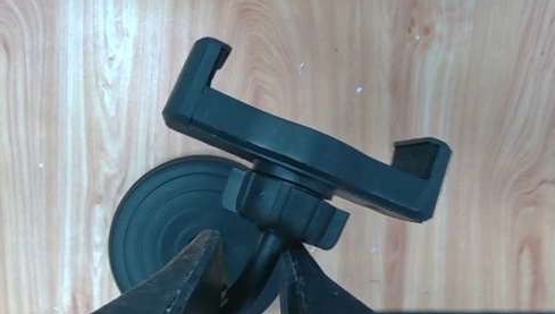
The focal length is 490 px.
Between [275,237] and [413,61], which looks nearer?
[275,237]

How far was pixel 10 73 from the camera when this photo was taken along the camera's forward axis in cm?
29.7

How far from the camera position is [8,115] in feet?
0.976

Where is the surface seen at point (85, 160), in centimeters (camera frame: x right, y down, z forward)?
(-12.0, 0.2, 30.2)

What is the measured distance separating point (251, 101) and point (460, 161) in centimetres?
14.3

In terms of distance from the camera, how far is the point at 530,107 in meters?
0.328

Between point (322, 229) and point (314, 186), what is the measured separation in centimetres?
1.2

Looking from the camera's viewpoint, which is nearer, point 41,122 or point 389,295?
point 41,122

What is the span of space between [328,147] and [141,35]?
0.220m

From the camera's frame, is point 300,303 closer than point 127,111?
Yes

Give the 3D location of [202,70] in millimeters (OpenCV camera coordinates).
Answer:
(-19, -21, 122)

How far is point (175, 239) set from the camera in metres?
0.295

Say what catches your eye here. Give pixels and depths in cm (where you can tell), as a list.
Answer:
- thin stem [260,259]
- phone stand [303,160]: 11.9 cm

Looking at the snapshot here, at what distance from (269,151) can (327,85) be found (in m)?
0.203

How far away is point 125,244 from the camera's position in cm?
29.3

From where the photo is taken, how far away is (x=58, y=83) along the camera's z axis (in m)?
0.300

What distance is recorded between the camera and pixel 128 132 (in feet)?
0.997

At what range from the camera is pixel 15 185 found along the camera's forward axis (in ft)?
0.978
